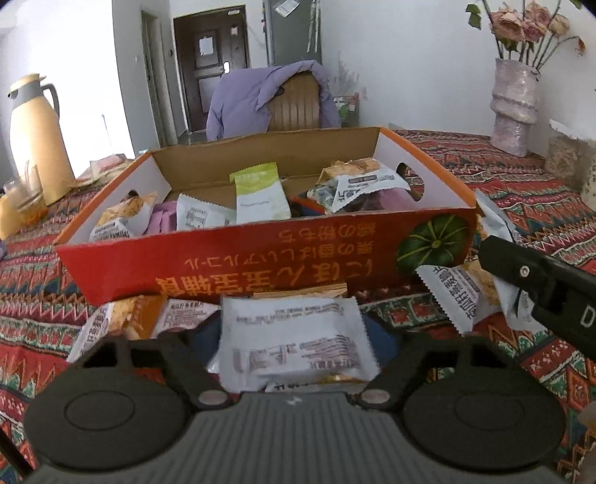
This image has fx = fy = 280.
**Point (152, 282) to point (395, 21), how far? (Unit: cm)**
157.4 centimetres

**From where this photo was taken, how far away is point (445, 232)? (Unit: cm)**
17.3 centimetres

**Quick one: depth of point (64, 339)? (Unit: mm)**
168 millimetres

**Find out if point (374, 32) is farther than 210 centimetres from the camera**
no

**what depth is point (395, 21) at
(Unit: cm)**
100.4 centimetres

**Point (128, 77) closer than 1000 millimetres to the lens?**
no

